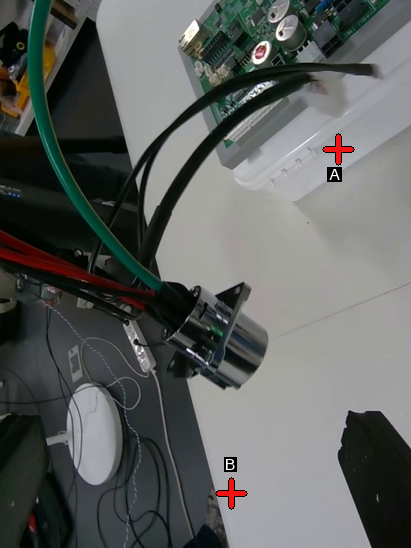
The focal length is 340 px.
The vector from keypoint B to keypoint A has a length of 0.43 meters.
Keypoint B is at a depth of 0.43 meters.
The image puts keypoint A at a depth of 0.33 meters.
